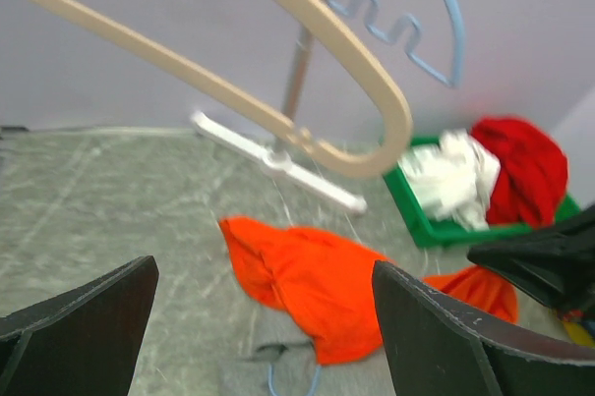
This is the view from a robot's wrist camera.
**Question:** Along the image's horizontal axis, which side of the jaws does the orange cloth seen at (310, 273) fall on?
**Answer:** right

**Question:** do the fingertips overshoot the orange cloth seen at (310, 273) when the gripper goes 30 centimeters forward?
**Answer:** yes

